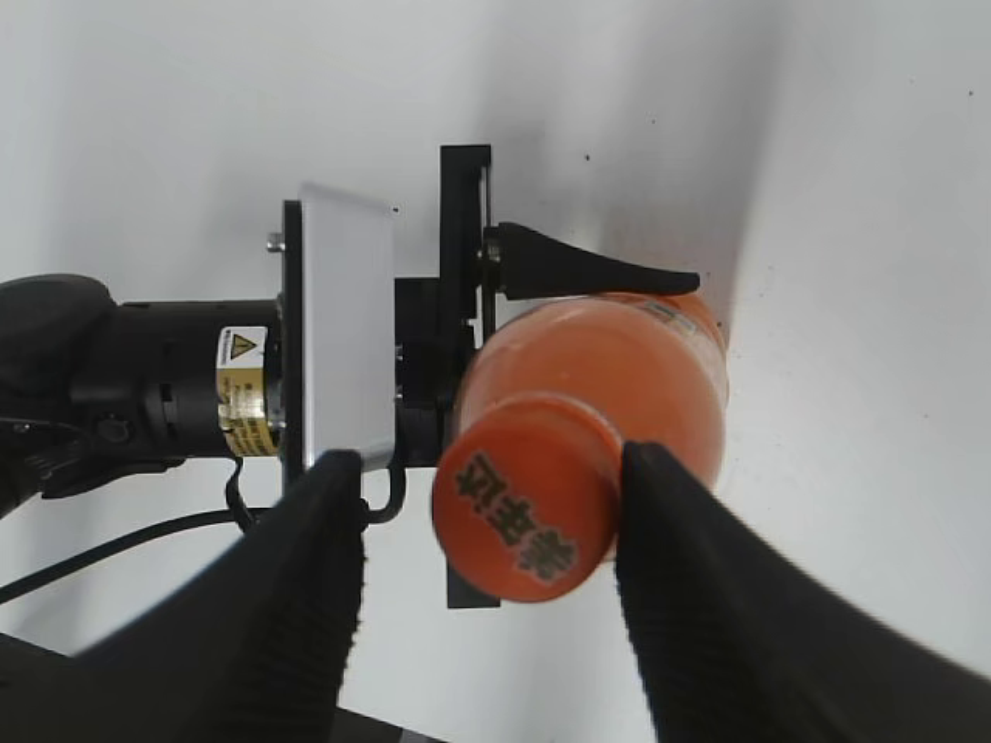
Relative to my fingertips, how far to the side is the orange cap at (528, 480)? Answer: right: 5 mm
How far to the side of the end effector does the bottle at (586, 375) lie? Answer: right: 19 mm
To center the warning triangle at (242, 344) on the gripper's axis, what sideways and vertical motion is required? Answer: left: 77 mm, then down: 27 mm
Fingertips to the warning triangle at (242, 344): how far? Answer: around 149 mm
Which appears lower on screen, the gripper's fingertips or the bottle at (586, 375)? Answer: the gripper's fingertips
